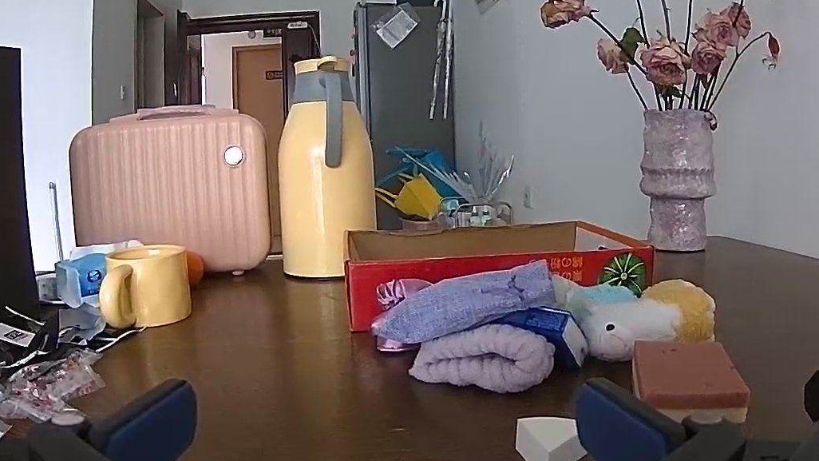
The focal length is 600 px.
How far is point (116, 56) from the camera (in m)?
3.172
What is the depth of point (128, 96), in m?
3.454
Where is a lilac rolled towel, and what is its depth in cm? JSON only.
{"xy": [484, 359], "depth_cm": 43.0}
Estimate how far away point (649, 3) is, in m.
1.310
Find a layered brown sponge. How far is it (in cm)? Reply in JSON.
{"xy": [690, 374], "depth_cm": 35.0}
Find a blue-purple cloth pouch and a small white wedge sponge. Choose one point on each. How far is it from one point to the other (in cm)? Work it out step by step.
Blue-purple cloth pouch: pixel (468, 305), depth ≈ 44.3 cm
Small white wedge sponge: pixel (545, 447), depth ≈ 30.4 cm
Gap in the image plane ≈ 6.8 cm
Depth gap = 44.3 - 30.4 = 13.9 cm
Distance = √(gap in the image plane² + depth gap²) = √(6.8² + 13.9²) = 15.5 cm
